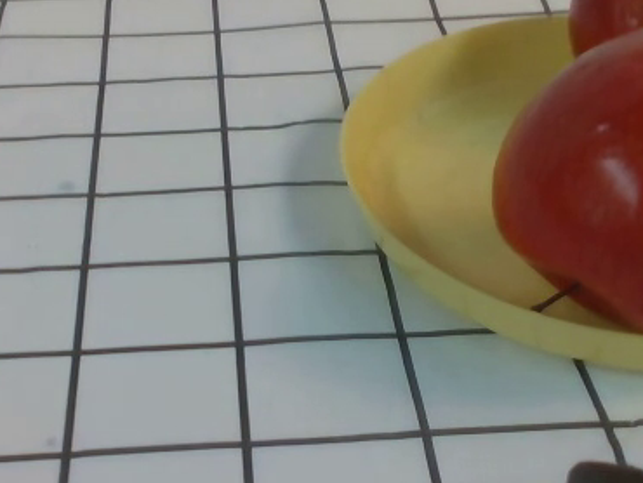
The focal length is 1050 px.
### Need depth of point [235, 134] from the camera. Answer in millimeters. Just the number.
383

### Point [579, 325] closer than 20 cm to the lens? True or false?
false

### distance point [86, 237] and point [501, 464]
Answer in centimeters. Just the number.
15.1

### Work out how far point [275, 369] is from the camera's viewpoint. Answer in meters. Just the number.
0.289

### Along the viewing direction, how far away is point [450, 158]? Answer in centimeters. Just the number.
36.6

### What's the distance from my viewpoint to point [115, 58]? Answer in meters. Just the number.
0.426

